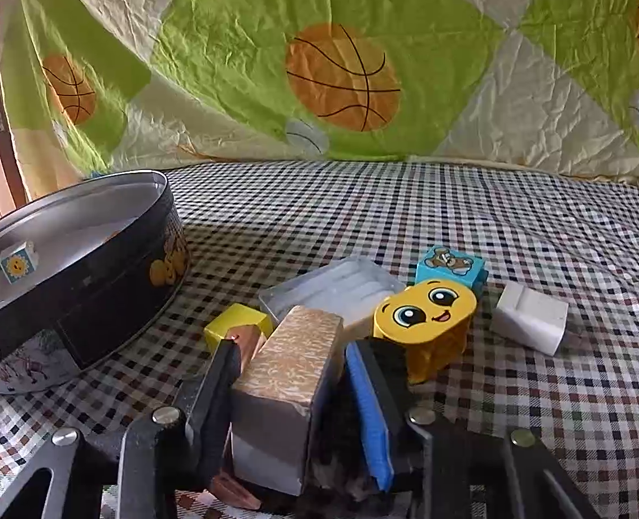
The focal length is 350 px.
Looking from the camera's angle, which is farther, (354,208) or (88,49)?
(88,49)

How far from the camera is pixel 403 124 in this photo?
0.449 metres

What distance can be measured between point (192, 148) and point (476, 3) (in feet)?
1.633

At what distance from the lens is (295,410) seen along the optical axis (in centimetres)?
8.8

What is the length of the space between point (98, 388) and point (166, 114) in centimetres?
48.7

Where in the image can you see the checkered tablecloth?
(569, 435)

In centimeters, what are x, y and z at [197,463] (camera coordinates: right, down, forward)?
(-2.5, 4.3, 6.0)

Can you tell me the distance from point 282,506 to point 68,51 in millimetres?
741

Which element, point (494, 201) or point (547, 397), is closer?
point (547, 397)

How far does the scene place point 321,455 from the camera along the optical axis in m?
0.098

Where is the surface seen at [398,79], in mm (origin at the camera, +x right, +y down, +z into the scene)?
(109, -239, 412)

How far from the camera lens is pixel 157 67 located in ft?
1.504

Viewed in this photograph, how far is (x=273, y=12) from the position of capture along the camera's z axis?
383 millimetres

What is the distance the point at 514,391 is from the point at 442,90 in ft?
1.295

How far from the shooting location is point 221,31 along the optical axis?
16.03 inches

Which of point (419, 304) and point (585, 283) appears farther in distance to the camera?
point (585, 283)

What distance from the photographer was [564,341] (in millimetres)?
178

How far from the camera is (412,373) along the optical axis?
16.7cm
